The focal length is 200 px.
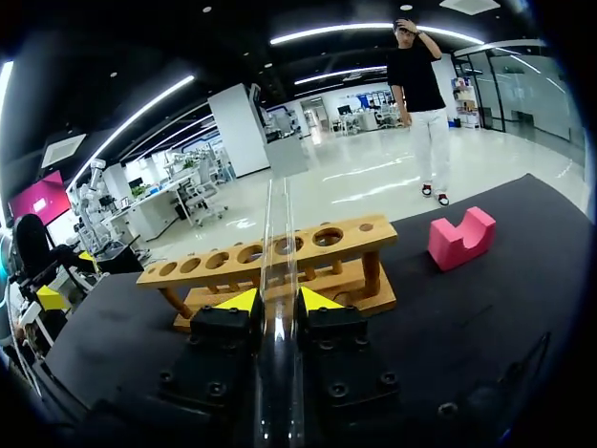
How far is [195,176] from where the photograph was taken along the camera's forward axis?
3.218 m

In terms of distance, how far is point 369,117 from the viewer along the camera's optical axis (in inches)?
205.86

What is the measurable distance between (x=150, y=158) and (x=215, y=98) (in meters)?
2.800

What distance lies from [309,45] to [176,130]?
4329mm

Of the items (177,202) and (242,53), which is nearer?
(242,53)

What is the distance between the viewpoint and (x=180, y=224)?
10.509 ft

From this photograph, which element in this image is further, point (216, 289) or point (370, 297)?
point (216, 289)

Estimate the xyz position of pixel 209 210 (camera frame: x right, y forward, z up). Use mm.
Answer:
(-1396, 2968, 205)

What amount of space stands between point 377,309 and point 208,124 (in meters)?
6.003

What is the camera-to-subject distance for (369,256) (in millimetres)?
145

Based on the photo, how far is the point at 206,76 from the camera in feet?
9.171

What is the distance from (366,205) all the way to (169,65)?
3475 mm

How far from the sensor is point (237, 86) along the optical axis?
3.816 meters

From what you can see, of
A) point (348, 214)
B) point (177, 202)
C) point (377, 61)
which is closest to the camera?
point (348, 214)

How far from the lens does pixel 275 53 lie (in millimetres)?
3040

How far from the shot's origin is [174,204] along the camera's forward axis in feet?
11.162

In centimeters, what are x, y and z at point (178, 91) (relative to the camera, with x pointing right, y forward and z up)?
(-249.3, 300.4, 280.4)

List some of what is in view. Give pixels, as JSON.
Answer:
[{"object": "clear glass test tube", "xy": [278, 233]}, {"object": "pink notched block", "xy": [462, 239]}, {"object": "wooden rack", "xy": [321, 245]}]
